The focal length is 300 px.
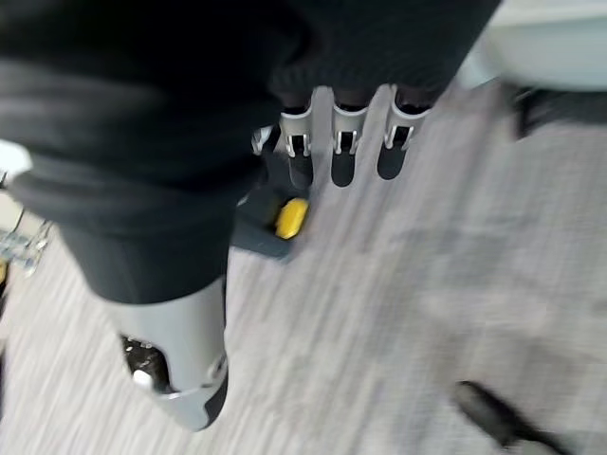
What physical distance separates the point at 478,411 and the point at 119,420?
55.31 inches

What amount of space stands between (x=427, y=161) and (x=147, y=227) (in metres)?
0.800

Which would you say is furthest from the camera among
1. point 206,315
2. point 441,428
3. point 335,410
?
point 335,410

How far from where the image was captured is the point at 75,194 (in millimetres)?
69

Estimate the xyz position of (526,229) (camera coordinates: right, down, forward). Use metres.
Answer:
(0.466, -0.020, 0.580)

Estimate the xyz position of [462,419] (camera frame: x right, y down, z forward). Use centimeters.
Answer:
(33.0, 34.2, 56.2)

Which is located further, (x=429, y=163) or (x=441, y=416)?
(x=429, y=163)

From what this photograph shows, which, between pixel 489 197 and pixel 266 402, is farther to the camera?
pixel 266 402

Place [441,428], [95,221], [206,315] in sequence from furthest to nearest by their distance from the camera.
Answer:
[441,428] → [206,315] → [95,221]

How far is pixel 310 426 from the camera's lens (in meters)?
0.747

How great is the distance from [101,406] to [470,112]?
1904 millimetres

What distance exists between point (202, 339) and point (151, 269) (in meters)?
0.033

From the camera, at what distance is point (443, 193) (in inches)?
27.68

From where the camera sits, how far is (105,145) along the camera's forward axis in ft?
0.197

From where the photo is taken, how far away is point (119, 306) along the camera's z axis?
97 mm

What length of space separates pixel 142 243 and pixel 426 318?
27.06 inches

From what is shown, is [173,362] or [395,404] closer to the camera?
[173,362]

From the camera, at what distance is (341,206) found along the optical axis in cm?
87.5

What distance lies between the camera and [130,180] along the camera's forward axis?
0.068 metres

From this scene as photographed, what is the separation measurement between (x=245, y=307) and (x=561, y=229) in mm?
834

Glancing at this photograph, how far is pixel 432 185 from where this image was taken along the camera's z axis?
2.376 ft

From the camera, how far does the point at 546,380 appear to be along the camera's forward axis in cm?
50.0

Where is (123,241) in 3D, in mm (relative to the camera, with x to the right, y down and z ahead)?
(-44, 0, 79)
